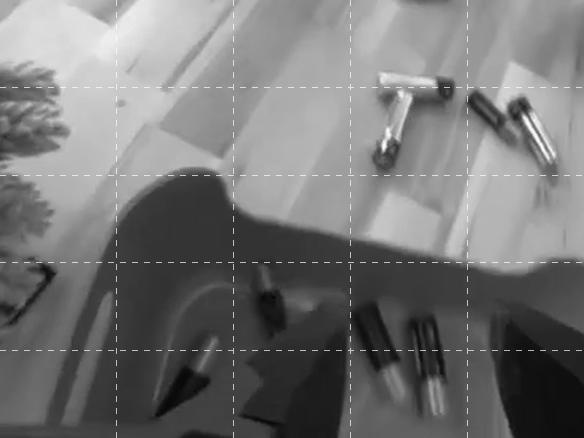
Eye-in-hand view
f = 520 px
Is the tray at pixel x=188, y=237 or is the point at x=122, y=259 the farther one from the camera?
tray at pixel x=188, y=237
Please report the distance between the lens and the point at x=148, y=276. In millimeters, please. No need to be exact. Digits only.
223
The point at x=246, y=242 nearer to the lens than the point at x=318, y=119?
yep
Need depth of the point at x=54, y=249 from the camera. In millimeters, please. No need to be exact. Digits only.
258
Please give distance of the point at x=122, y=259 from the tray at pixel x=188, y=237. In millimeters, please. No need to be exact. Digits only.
37
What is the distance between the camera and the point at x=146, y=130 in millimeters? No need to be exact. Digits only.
289
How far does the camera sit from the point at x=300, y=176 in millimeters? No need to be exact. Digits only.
291
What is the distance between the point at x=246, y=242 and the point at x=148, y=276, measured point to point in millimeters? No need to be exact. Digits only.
44
